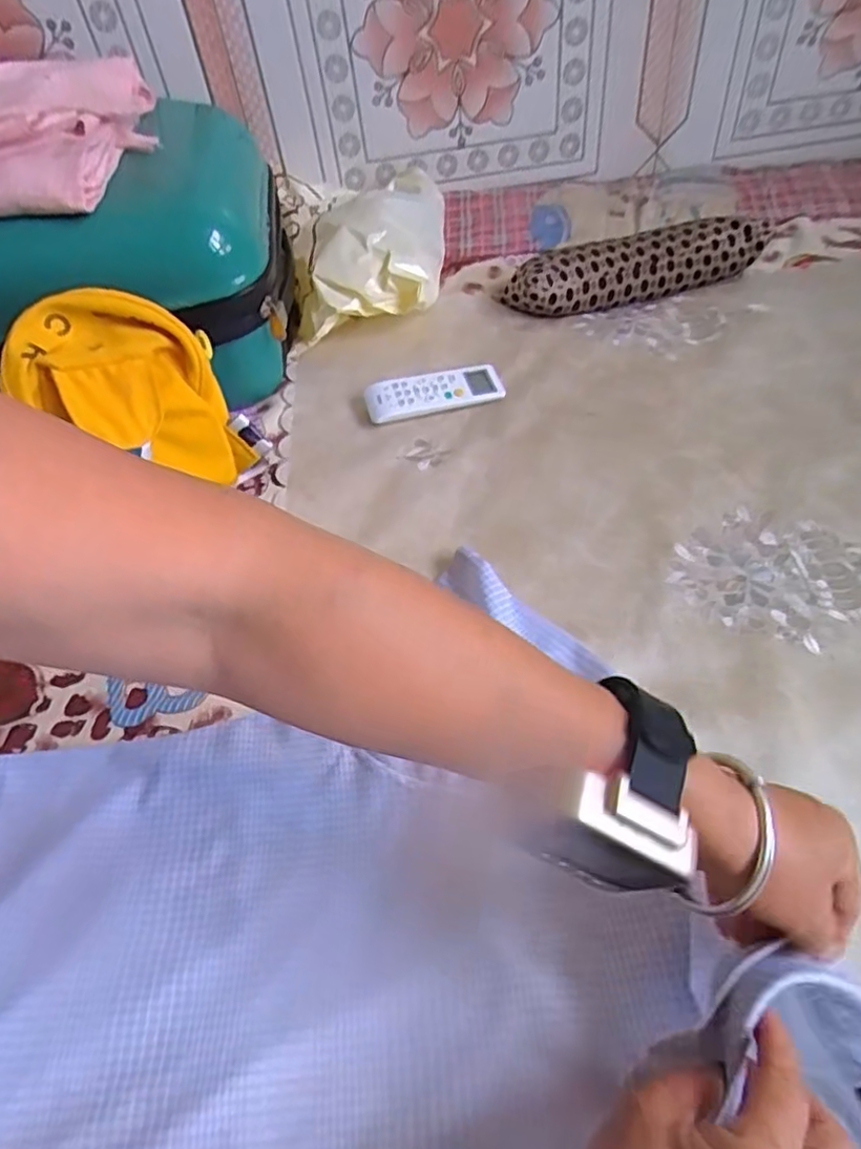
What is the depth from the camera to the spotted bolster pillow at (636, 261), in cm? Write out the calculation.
Edges: (499, 296), (770, 240)
True size across the view ≈ 30.8 cm
Size in pixels = √((770 - 499)² + (296 - 240)²) = 277 px
Focal length ≈ 690 px
Depth = focal length · true size / size in pixels = 690 · 30.8 / 277 = 76.7 cm
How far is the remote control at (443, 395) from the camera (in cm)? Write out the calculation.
Edges: (365, 406), (499, 379)
True size across the view ≈ 13.3 cm
Size in pixels = √((499 - 365)² + (406 - 379)²) = 137 px
Depth = focal length · true size / size in pixels = 690 · 13.3 / 137 = 67.0 cm
